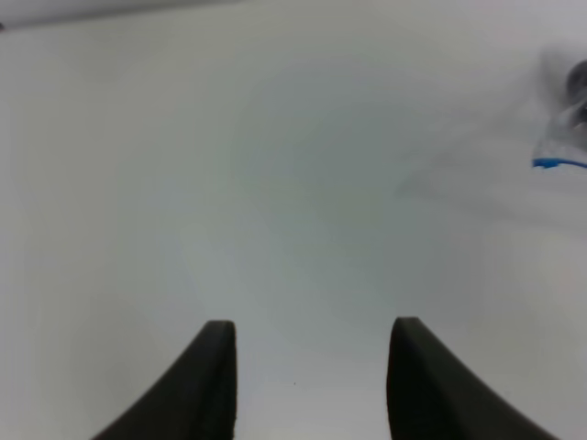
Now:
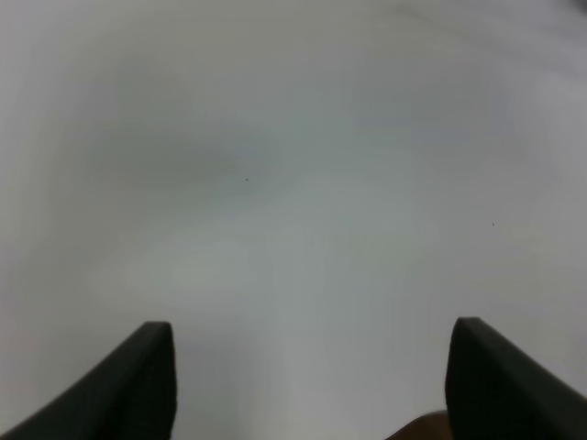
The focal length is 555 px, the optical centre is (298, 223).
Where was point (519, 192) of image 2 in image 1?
[547, 385]
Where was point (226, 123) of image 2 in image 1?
[281, 357]
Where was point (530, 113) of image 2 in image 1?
[549, 292]
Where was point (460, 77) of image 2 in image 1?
[480, 263]
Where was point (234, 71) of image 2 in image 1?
[277, 297]
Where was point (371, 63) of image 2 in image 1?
[396, 263]
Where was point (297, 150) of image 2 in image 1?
[347, 376]
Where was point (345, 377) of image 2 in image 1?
out of view
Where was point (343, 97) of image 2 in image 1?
[377, 307]
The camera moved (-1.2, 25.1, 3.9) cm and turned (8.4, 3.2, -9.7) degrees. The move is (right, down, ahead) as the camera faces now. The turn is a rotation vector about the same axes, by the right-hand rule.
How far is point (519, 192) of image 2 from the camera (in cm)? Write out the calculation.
In image 1: (547, 385)
Lens distortion: small
Corrected for the turn = (547, 385) rotated by (-8.4, -3.2, 9.7) degrees = (486, 512)
Disparity in y = 512 - 192 = 320 px
Pixels from centre = 512 - 223 = 289 px
Depth = (focal length * move down - pixels from centre * move ahead) / disparity = (555 * 25.1 - 289 * 3.9) / 320 = (13930.5 - 1127.1) / 320 = 12803.4 / 320 = 40.0 cm
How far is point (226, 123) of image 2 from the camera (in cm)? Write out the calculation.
In image 1: (281, 357)
Lens distortion: small
Corrected for the turn = (281, 357) rotated by (-8.4, -3.2, 9.7) degrees = (218, 440)
Disparity in y = 440 - 123 = 317 px
Pixels from centre = 440 - 223 = 217 px
Depth = (focal length * move down - pixels from centre * move ahead) / disparity = (555 * 25.1 - 217 * 3.9) / 317 = (13930.5 - 846.3) / 317 = 13084.2 / 317 = 41.3 cm
